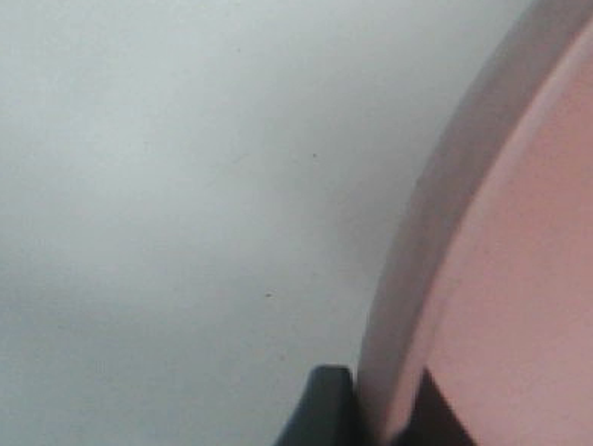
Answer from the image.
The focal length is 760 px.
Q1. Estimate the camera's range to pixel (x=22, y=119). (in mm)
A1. 184 mm

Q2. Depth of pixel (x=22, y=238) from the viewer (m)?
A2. 0.193 m

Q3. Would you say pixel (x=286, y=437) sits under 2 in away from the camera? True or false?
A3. false

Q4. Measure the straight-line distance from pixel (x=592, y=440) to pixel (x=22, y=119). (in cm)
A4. 14.2 cm

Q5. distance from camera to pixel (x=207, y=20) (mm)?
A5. 189 mm

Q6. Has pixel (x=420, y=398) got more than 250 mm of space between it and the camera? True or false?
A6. false

